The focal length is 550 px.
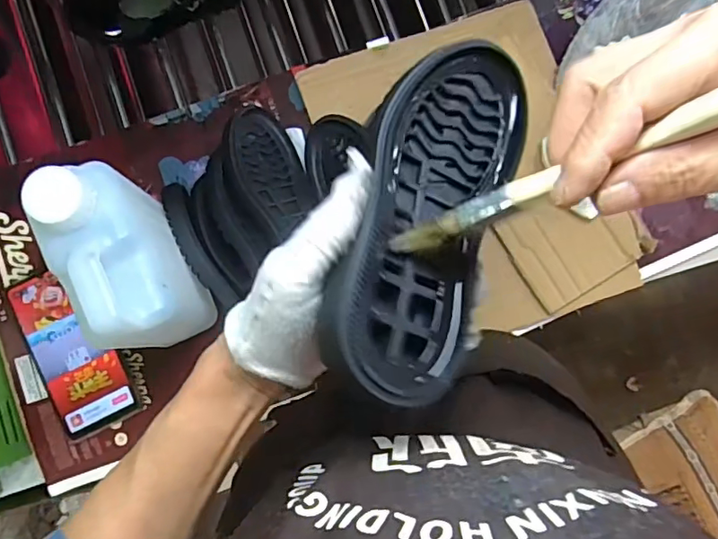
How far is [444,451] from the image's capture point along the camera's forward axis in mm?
265

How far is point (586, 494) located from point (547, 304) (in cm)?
34.7

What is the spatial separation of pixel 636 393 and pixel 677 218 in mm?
939

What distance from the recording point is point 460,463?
0.25 m

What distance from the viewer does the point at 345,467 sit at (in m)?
0.26

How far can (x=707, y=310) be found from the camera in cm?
134.4

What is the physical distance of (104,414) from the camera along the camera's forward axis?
0.53 metres

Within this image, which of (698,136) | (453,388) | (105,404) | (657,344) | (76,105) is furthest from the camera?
(657,344)

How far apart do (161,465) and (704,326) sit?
1.45 metres

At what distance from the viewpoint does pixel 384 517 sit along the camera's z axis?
0.700ft

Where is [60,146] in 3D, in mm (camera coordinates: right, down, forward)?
(-332, -136, 609)

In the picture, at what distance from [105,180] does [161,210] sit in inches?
3.40

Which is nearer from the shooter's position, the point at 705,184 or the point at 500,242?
the point at 705,184

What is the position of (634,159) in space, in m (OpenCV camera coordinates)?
(0.098, -0.039, 0.196)

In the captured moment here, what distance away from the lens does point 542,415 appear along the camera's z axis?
369mm

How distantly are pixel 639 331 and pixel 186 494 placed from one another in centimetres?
131.5

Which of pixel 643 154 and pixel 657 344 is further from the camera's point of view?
pixel 657 344

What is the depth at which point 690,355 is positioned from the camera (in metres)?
1.38

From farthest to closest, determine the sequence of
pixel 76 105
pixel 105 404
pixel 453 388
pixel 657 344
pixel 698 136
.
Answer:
pixel 657 344 > pixel 76 105 > pixel 105 404 > pixel 453 388 > pixel 698 136

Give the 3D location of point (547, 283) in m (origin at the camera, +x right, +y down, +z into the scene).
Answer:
(0.187, 0.014, 0.542)

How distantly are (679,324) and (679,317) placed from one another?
2.6cm

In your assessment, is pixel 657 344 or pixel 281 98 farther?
pixel 657 344

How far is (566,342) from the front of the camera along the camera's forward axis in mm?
1480
